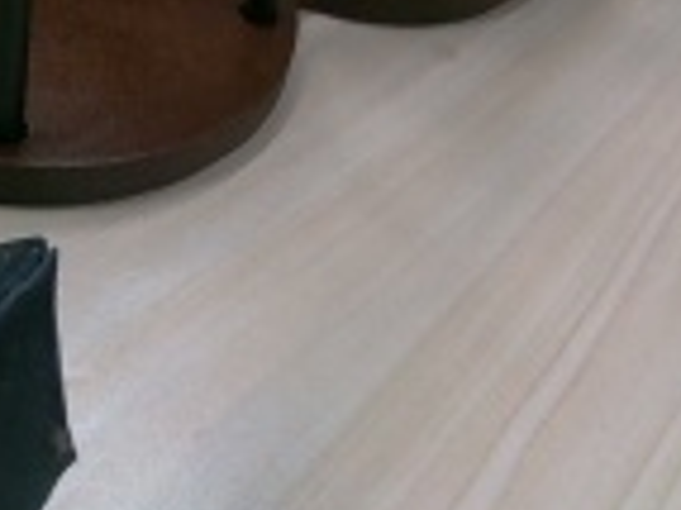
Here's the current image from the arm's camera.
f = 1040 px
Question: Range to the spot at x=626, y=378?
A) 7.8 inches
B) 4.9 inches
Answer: A

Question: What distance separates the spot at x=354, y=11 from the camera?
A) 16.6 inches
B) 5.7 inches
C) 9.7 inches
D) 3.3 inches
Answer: C

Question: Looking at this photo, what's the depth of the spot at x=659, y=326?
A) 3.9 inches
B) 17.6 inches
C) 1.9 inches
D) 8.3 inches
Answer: D

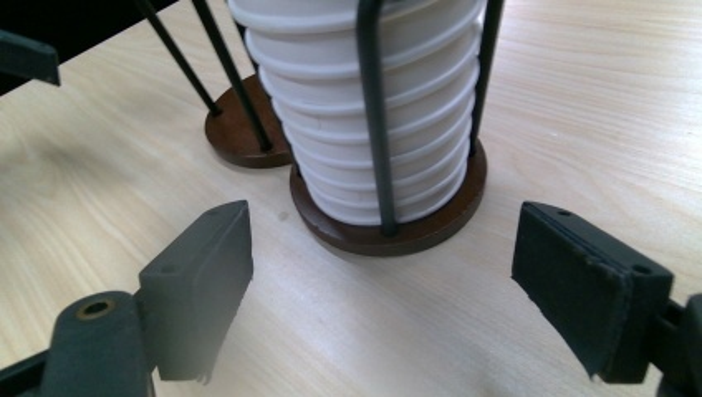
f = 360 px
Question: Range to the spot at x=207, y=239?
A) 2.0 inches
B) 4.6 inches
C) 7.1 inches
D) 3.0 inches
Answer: D

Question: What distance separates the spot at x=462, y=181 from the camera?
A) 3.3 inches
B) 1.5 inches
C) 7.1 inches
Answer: C

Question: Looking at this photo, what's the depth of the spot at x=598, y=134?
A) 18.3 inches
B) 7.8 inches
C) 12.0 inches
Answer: B

